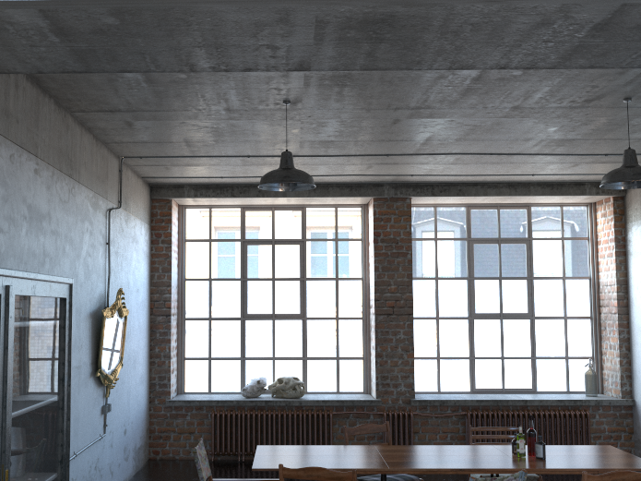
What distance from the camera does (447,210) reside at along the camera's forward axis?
12710mm

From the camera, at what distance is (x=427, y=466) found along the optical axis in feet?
20.7

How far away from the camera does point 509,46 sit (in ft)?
13.9

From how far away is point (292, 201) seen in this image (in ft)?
40.0

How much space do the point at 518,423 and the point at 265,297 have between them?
407 centimetres

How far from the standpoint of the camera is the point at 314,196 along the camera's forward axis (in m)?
11.8

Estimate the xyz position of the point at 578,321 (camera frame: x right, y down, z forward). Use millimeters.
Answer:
(3900, 1228, 12644)

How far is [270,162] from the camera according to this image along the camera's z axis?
10.00m

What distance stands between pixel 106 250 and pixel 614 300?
7.31 metres

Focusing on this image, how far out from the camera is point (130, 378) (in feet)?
33.3

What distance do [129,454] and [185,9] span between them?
764cm

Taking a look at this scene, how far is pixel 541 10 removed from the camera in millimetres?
3735

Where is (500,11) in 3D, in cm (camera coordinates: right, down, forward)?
(81, -103, 374)

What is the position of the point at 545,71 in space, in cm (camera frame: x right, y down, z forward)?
(172, -129, 635)

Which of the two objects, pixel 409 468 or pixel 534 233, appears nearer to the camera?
pixel 409 468

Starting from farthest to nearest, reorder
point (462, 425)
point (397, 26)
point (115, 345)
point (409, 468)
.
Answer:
point (462, 425) > point (115, 345) > point (409, 468) > point (397, 26)

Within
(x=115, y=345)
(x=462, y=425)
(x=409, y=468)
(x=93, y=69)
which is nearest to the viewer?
(x=93, y=69)

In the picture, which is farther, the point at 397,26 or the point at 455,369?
the point at 455,369

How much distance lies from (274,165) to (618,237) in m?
5.21

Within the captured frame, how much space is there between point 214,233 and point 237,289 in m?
0.94

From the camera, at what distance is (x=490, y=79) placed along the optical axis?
6554 millimetres

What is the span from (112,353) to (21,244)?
310 centimetres

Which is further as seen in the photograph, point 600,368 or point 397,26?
point 600,368
